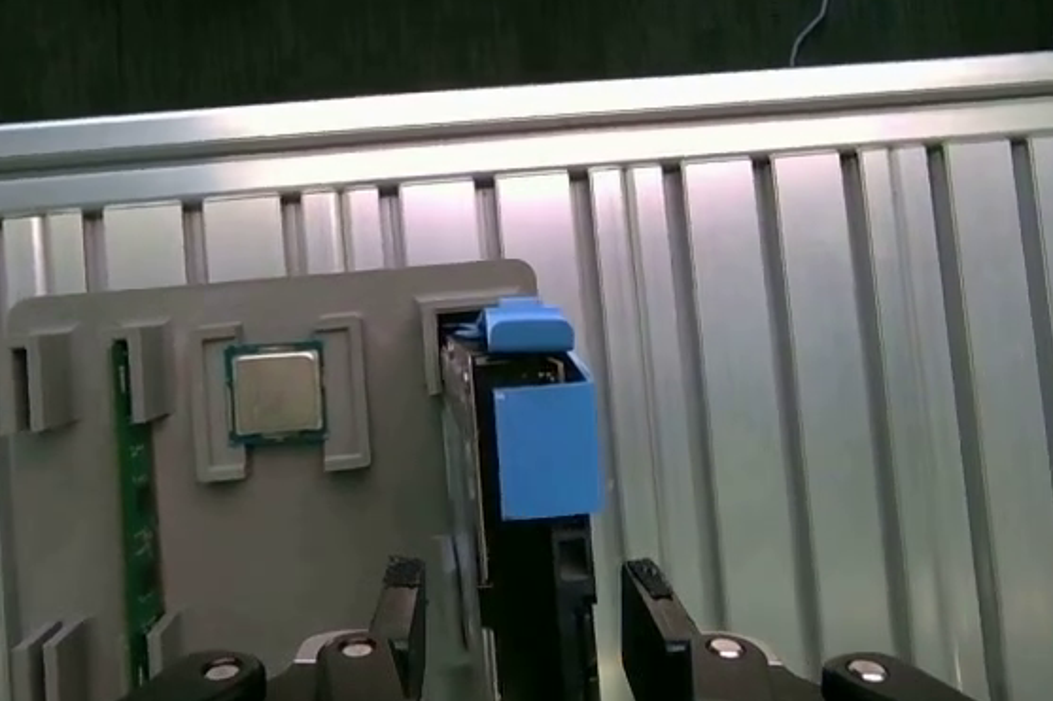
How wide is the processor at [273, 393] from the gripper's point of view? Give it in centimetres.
3.4 cm
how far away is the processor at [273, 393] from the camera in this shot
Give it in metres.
0.279 m
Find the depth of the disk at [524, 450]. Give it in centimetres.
14.7 cm
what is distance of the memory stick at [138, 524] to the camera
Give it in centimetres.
27.0 cm
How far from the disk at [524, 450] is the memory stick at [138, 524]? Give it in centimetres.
19.0 cm
